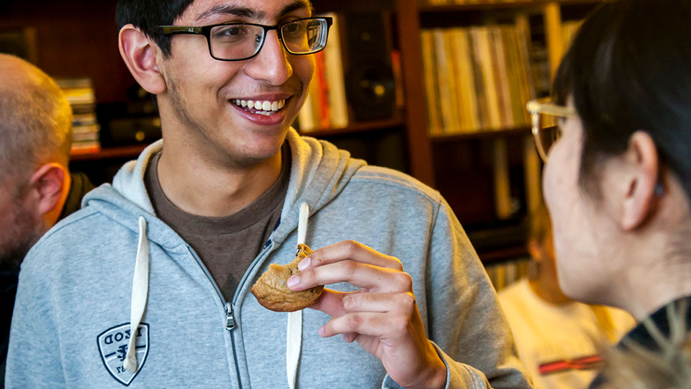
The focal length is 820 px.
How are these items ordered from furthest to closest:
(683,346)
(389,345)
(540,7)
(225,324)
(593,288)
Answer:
(540,7)
(225,324)
(389,345)
(593,288)
(683,346)

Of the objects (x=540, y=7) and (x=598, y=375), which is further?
(x=540, y=7)

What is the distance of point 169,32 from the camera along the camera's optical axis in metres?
1.37

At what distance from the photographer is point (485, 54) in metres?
3.40

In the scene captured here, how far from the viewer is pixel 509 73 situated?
3453 millimetres

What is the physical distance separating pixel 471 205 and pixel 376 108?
86 centimetres

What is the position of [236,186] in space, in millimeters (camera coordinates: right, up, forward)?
(-185, 14, 1423)

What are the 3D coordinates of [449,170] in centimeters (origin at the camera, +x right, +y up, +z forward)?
(48, 11, 376)

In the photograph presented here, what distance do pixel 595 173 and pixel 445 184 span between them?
9.79 feet

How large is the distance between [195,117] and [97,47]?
201 cm

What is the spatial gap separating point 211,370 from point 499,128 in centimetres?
237

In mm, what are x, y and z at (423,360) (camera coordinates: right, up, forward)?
(107, -227, 1126)

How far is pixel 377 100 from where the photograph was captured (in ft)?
10.5

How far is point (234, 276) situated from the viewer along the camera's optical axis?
1392mm

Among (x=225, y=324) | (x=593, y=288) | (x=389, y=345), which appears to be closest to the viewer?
(x=593, y=288)

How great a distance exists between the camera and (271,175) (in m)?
1.46

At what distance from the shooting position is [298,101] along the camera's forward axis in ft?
4.67

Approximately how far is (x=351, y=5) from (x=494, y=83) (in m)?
0.68

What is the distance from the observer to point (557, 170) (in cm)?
86

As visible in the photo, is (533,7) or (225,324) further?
(533,7)

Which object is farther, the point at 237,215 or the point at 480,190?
the point at 480,190

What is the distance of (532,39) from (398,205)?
230 cm

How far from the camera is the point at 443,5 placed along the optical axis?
3.29 meters
